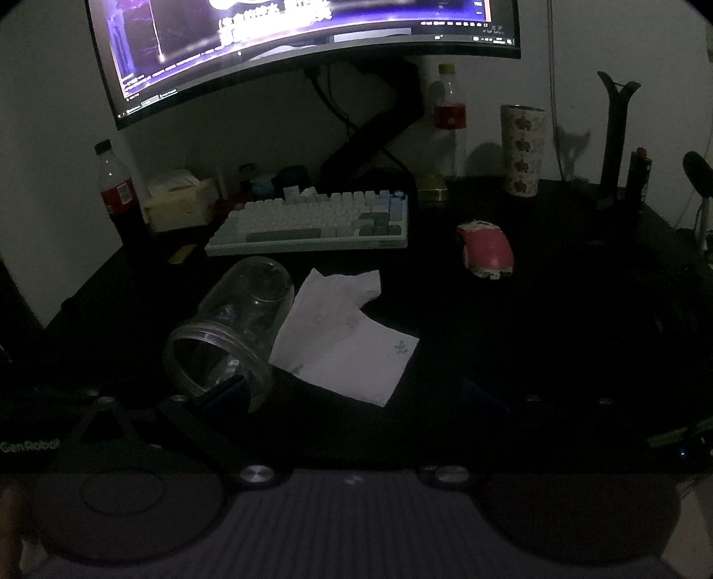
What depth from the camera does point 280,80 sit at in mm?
556

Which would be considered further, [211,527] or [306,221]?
[306,221]

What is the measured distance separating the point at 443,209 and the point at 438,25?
11.66 inches

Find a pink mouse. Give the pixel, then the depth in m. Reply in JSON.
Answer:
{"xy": [488, 249], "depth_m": 0.354}

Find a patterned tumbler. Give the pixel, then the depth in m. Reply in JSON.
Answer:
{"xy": [524, 148], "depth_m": 0.452}

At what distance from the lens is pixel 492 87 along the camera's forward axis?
20.48 inches

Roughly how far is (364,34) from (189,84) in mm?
248

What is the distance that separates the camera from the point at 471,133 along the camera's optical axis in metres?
0.591

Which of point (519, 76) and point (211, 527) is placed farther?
point (519, 76)

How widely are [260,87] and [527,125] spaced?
0.514 meters

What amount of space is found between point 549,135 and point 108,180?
0.843 m

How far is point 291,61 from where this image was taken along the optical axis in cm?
33.4

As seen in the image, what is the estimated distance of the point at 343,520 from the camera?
0.140ft

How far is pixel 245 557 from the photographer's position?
0.033 meters

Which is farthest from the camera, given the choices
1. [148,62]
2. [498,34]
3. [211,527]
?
[148,62]

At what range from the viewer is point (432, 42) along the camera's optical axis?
0.302 m

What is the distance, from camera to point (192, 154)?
0.672 m

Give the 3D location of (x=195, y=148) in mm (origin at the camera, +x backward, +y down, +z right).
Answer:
(-662, -339, -368)

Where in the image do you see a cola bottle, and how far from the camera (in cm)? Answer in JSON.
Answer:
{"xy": [118, 196], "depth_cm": 42.5}

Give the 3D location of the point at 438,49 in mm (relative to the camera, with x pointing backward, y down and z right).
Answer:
(-309, -293, 103)
